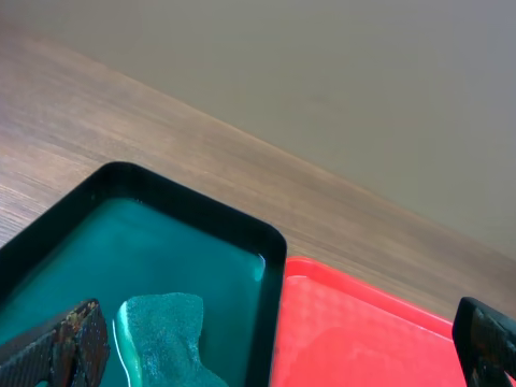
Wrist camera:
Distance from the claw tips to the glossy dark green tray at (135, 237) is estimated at 254 mm.
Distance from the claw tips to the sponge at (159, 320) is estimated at 166 mm.
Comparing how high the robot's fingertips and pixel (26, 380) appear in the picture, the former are higher.
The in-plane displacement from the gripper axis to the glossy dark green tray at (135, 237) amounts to 130 mm to the left and 100 mm down.
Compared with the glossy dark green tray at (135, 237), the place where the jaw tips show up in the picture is lower.
